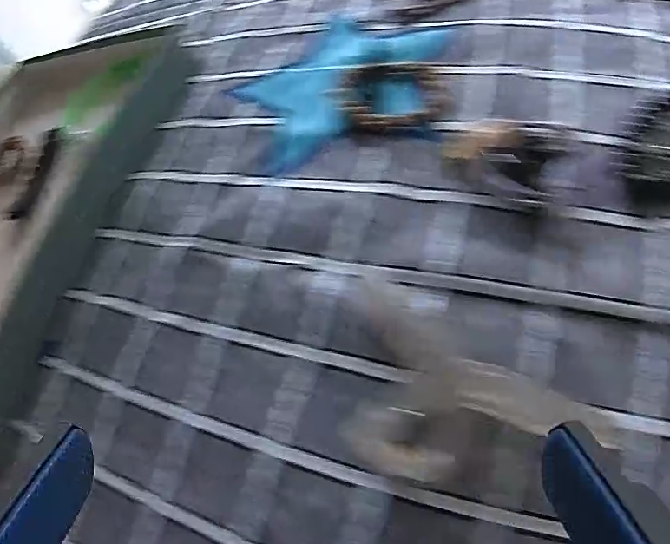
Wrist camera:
> I want to know how far the spot at pixel [311, 107] is from the tray seen at [43, 292].
Approximately 17.4 cm
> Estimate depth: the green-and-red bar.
I don't see a green-and-red bar.
> Need depth of the spot at pixel [473, 335] from the camera.
Approximately 18.8 cm
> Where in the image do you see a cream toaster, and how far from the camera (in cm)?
No cream toaster in view, so I can't say.
